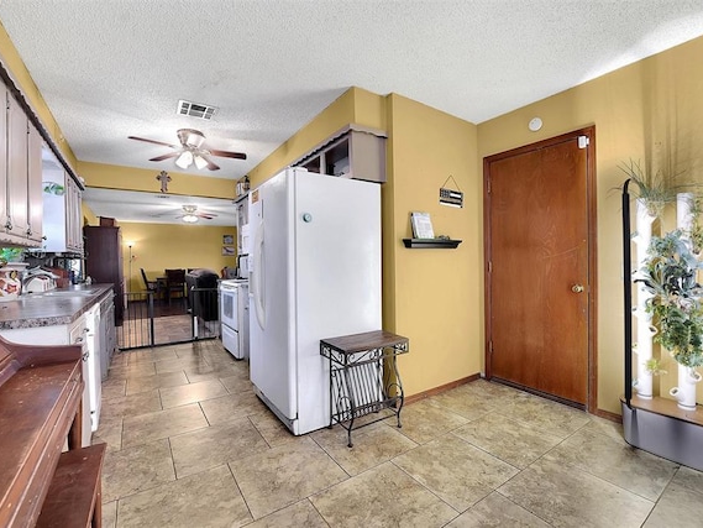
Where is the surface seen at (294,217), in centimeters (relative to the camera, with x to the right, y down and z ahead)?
(-40, -34, 242)

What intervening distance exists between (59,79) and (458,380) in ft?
14.4

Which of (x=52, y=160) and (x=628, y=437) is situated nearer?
(x=628, y=437)

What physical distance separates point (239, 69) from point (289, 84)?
0.41m

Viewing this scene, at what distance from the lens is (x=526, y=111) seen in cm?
307

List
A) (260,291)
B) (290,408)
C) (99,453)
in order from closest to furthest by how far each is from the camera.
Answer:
(99,453)
(290,408)
(260,291)

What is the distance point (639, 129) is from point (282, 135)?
136 inches

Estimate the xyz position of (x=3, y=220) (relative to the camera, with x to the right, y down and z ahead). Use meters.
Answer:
(-1.95, -0.24, 1.97)

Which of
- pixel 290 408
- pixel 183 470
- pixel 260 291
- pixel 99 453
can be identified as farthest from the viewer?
pixel 260 291

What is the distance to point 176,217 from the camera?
9.84m

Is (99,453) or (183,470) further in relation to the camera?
(183,470)

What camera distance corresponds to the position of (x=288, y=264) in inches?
95.6

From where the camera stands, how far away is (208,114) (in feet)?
11.2

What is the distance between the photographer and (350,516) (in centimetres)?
165

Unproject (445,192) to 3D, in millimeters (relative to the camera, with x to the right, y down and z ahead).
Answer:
(932, -705, 3215)

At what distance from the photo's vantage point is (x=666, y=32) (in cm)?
208

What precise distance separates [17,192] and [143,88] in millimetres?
1315

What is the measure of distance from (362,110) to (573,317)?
2.54 m

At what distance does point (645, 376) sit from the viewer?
7.17 feet

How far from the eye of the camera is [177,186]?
5.44 meters

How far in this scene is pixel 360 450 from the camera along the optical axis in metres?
2.22

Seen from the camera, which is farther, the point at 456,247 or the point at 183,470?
the point at 456,247

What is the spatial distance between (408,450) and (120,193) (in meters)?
6.28
